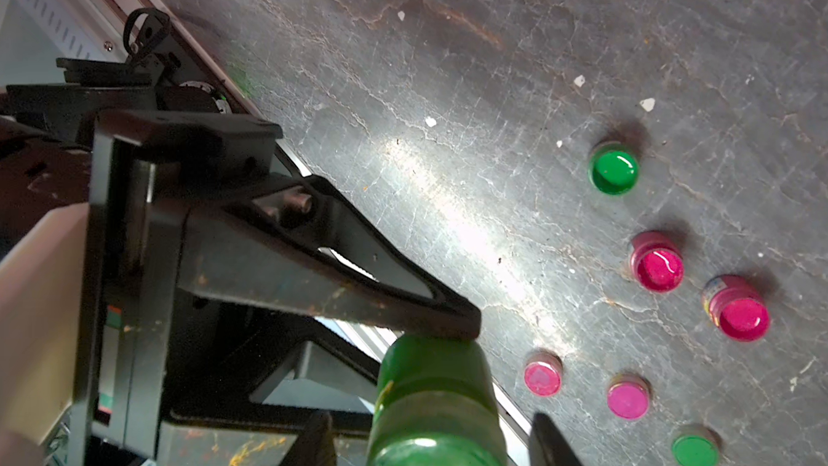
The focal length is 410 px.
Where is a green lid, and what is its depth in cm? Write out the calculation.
Pixel: (611, 160)
Edge pixels: (614, 143), (614, 194)
Apparent size = 194 - 143 = 51 px
True size ≈ 3.2 cm
Depth = focal length × true size / apparent size = 410 × 3.2 / 51 = 25.7 cm
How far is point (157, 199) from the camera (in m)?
0.10
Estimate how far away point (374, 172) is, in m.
0.36
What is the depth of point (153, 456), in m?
0.11
